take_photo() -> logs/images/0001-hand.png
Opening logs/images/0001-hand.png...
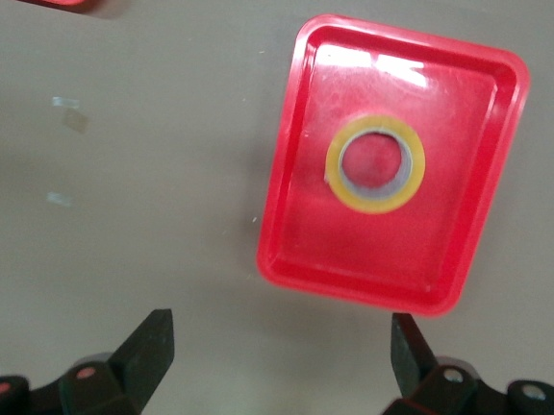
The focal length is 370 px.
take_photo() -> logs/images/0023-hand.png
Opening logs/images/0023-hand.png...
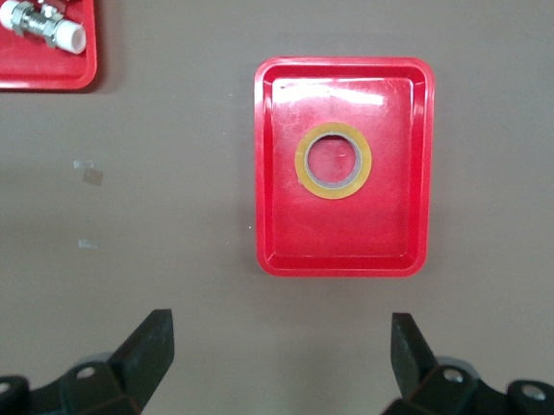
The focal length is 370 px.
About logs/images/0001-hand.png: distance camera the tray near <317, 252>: Judging by eye, the tray near <317, 252> is 49.5cm from the camera.
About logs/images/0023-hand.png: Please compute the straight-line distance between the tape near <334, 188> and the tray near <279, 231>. The estimated distance from the tray near <279, 231> to the tape near <334, 188> is 11.3cm.
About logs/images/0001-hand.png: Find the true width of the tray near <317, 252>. Measured across, the tray near <317, 252> comes to 26.2cm.
